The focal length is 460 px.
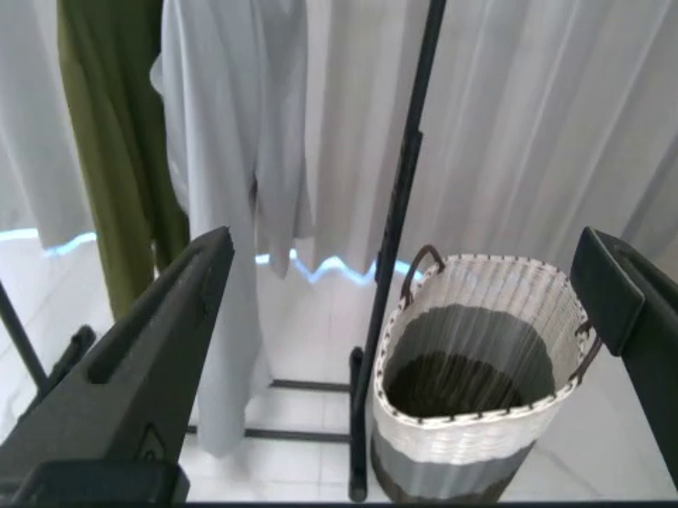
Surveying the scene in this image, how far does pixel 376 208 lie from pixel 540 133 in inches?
20.33

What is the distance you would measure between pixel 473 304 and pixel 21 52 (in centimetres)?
131.3

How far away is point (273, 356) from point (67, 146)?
886mm

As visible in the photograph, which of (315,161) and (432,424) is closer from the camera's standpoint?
(432,424)

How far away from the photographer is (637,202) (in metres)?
1.396

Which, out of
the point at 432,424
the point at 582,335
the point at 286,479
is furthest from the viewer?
the point at 286,479

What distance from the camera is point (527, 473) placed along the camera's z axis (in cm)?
105.2

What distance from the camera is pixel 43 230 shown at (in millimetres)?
1472

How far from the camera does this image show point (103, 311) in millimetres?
1326

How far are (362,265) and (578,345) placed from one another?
0.861m

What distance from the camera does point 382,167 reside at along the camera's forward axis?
1.320 m

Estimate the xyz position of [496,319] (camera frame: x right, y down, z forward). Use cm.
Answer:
(37.1, 15.4, 105.1)

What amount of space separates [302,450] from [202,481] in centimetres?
22.1

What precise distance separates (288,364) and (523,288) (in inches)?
25.19

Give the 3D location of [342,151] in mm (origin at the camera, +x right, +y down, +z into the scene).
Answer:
(11, -298, 1327)

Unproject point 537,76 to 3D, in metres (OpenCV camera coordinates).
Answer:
(0.518, -0.464, 1.150)

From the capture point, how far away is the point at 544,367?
37.02 inches

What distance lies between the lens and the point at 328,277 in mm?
1543

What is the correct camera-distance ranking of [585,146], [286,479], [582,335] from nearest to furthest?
[582,335] < [286,479] < [585,146]

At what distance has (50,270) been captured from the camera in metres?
1.425

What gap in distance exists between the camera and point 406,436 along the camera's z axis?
66.6cm

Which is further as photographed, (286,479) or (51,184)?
(51,184)

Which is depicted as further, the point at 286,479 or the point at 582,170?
the point at 582,170
